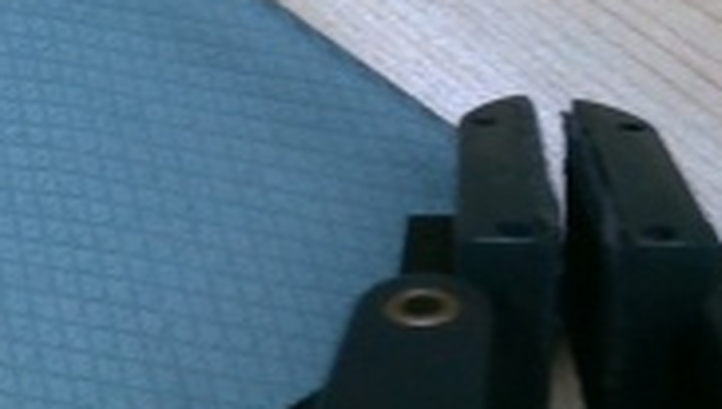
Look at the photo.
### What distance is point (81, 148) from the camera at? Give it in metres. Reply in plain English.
Seen from the camera, point (81, 148) lies at a depth of 0.118 metres.

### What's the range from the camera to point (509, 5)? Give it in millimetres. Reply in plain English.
In this image, the depth of point (509, 5) is roughly 125 millimetres.

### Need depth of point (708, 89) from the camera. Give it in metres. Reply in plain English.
Point (708, 89) is at a depth of 0.117 metres.

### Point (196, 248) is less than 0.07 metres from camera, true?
no

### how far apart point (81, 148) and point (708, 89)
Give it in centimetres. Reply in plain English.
distance from point (81, 148) to point (708, 89) is roughly 8.6 centimetres

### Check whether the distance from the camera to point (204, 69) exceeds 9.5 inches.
no

